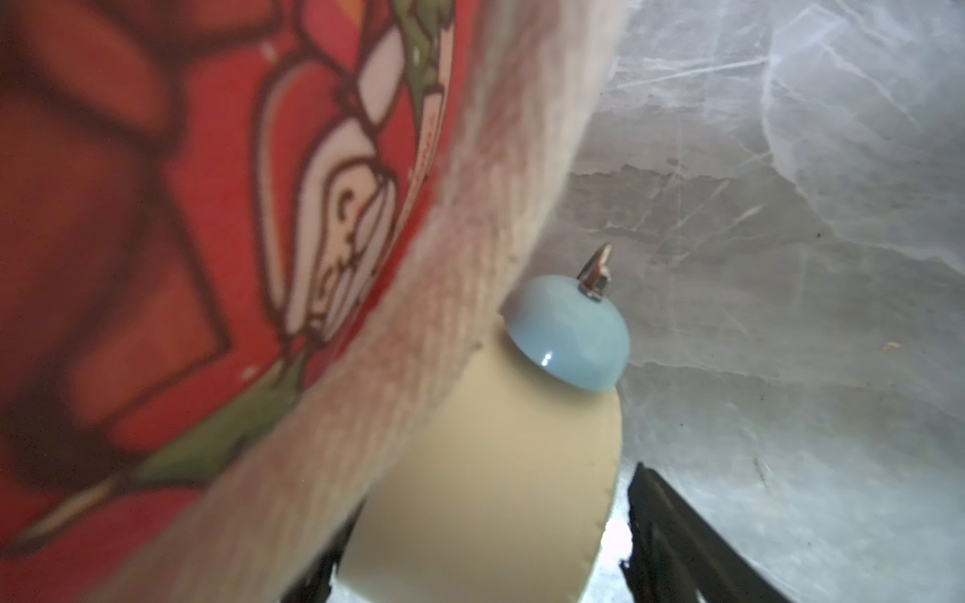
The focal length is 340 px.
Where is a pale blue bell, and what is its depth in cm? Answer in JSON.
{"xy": [569, 339], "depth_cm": 7.9}
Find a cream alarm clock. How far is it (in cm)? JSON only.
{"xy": [496, 470], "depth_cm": 7.2}
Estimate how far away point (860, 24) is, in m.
0.145
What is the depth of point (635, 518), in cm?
8.7
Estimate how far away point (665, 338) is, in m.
0.146
